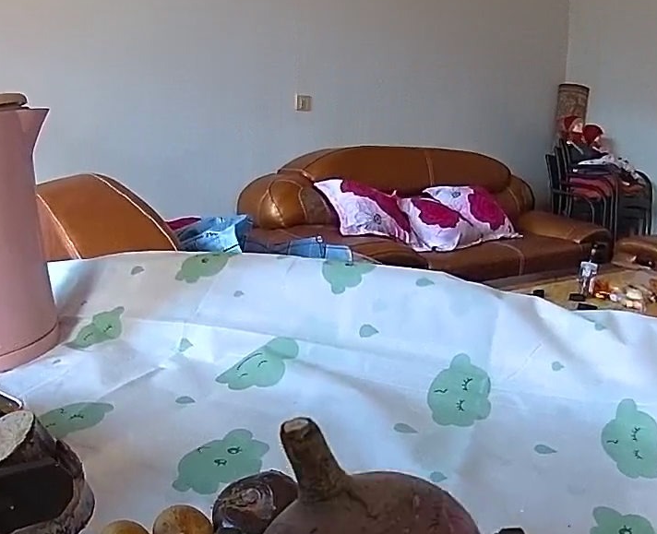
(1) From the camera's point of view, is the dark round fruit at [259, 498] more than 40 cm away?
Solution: no
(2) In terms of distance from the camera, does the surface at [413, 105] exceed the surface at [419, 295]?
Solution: yes
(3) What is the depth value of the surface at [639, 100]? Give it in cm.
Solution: about 378.0 cm
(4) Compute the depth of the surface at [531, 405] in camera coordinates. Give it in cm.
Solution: about 34.8 cm
